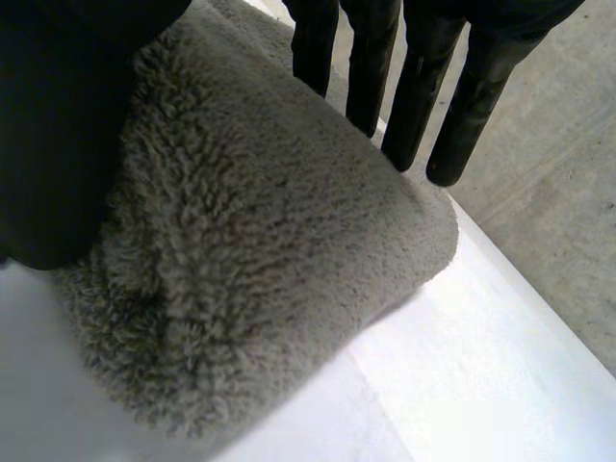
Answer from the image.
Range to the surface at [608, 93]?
Around 54.0 cm.
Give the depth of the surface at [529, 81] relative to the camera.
60.4 cm from the camera.
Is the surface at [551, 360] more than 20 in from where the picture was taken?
No
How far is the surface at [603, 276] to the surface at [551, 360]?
About 28.1 cm, straight-line.
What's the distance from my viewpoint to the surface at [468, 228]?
The camera is 55.5 cm from the surface at [468, 228].
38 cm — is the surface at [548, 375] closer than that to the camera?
Yes
